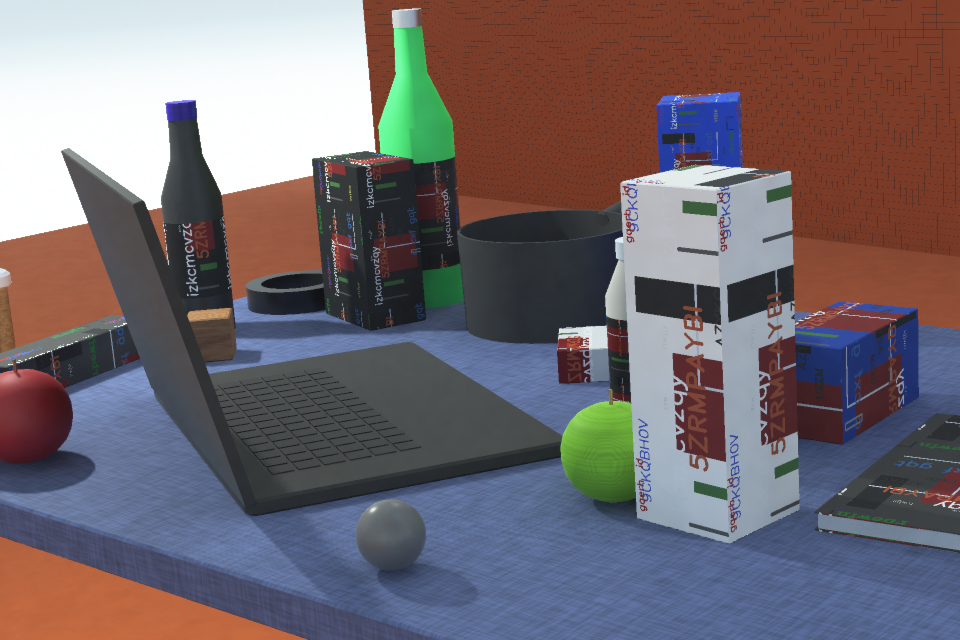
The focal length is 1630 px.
Taking depth into account, the laptop at pixel (x=299, y=403) and the bottle at pixel (x=432, y=154) are 0.42 m apart.
The depth of the block at pixel (x=214, y=333) is 1.51 m.
Comparing the surface at (x=799, y=246) and the box at pixel (x=854, y=368), the smaller distance from the camera belongs to the box at pixel (x=854, y=368).
The surface at (x=884, y=474) and the block at pixel (x=214, y=333) are 0.69 m apart.
The camera is separated from the laptop at pixel (x=299, y=403) by 1.31 m.
